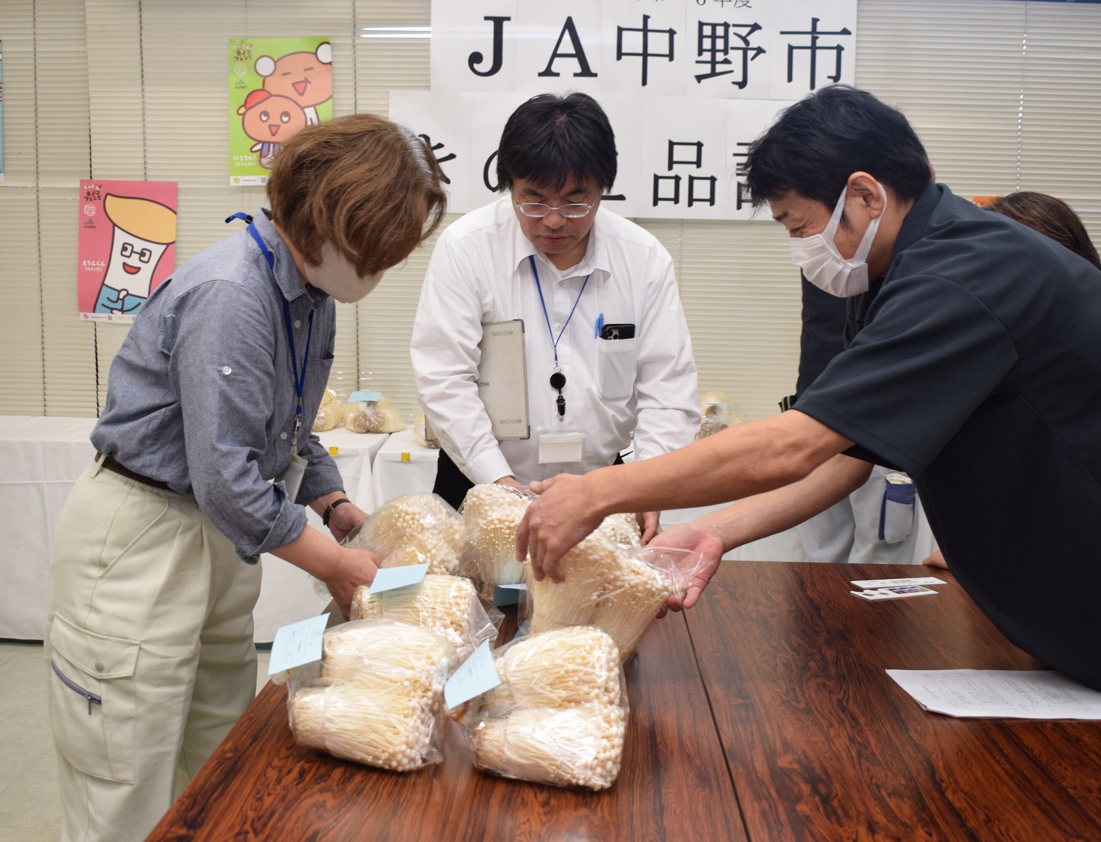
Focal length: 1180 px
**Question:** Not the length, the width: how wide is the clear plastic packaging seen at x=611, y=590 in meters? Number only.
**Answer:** 0.23

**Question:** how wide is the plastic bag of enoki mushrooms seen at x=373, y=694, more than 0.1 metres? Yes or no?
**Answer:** yes

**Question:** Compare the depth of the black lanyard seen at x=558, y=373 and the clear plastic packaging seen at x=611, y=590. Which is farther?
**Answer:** black lanyard

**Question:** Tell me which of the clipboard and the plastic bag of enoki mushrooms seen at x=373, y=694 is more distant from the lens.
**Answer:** clipboard

